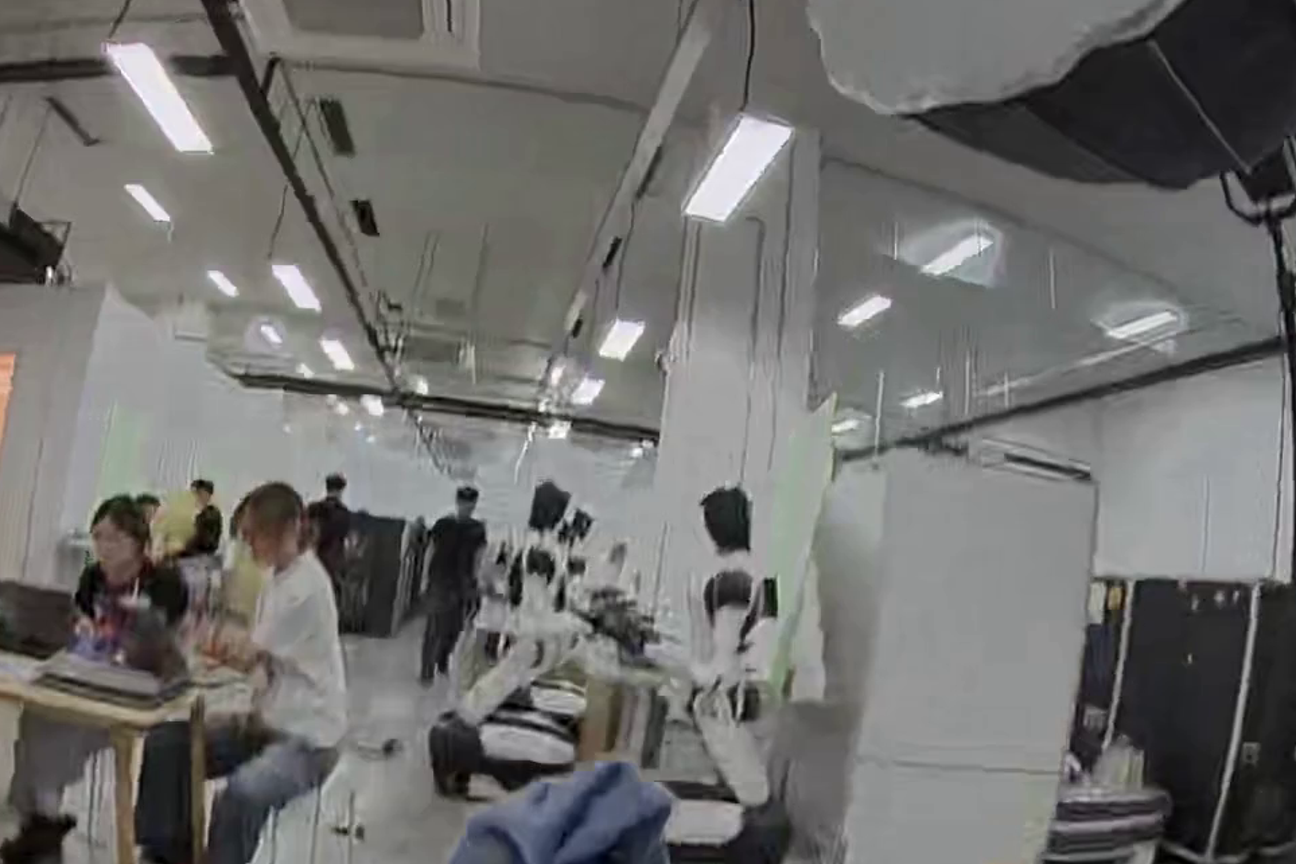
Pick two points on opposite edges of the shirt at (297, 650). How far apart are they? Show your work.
Actual span ≈ 53.2 cm
Opposite edges: (293, 559), (303, 742)
Span in the image = √((303 - 293)² + (742 - 559)²) = 183 px
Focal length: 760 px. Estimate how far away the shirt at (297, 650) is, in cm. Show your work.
Distance from the camera = focal length × actual span / span in the image = 760 × 53.2 / 183 = 220.9 cm
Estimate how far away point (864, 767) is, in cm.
269.7
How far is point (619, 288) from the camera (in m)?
7.126
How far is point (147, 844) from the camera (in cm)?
202.8
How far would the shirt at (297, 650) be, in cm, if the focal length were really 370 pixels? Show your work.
Distance from the camera = focal length × actual span / span in the image = 370 × 53.2 / 183 = 107.6 cm
